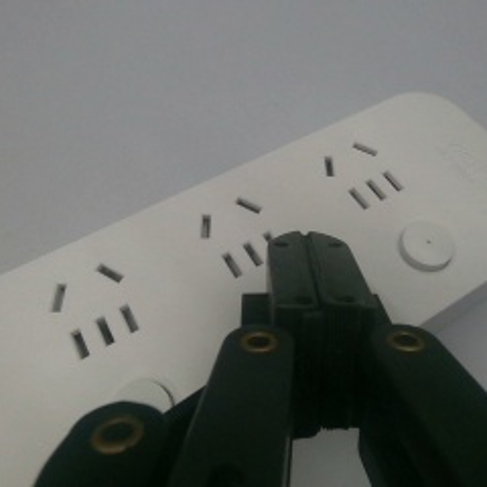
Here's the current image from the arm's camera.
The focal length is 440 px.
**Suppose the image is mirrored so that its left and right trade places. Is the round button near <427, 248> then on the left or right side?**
left

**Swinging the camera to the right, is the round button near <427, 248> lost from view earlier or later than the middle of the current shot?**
later

